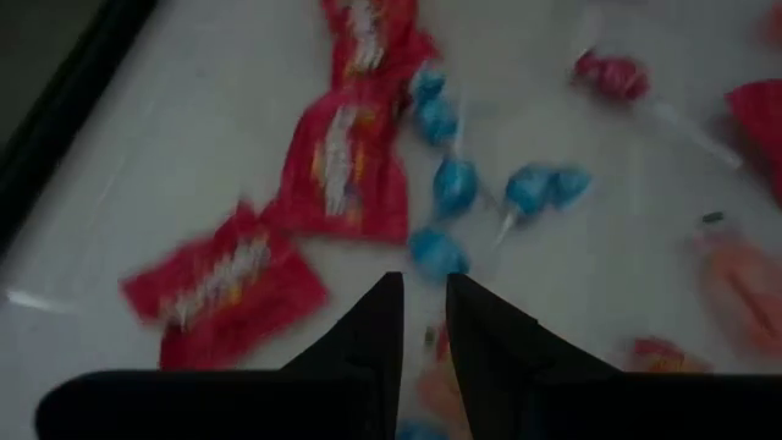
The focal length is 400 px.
how wide would u say the pink lollipop is
Give it in mm. No need to be exact. Answer: 21 millimetres.
what depth is the pink lollipop at
Give it in mm. No need to be exact. Answer: 202 millimetres.
I need the length of the pink lollipop. Give it in mm. No need to be exact. Answer: 37 millimetres.
